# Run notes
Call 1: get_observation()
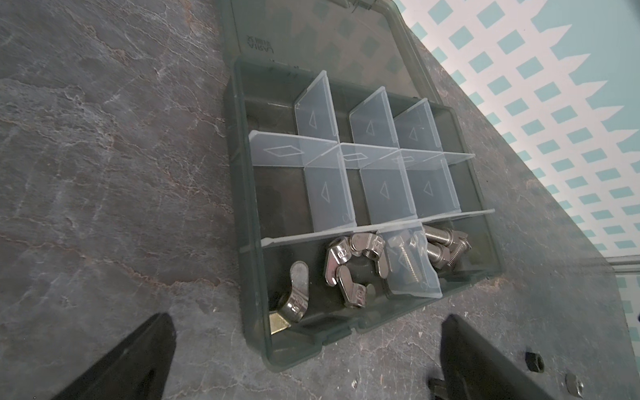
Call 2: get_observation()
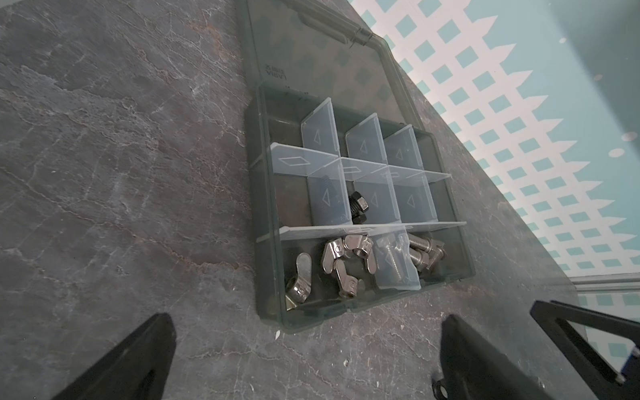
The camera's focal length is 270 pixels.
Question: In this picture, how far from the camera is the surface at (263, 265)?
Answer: 21.9 cm

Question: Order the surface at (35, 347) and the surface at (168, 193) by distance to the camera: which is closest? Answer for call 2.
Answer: the surface at (35, 347)

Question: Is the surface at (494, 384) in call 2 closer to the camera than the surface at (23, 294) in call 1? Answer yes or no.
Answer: yes

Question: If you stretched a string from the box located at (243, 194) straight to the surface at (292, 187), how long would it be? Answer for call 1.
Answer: 7.7 cm

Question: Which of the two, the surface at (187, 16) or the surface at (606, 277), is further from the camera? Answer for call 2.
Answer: the surface at (606, 277)

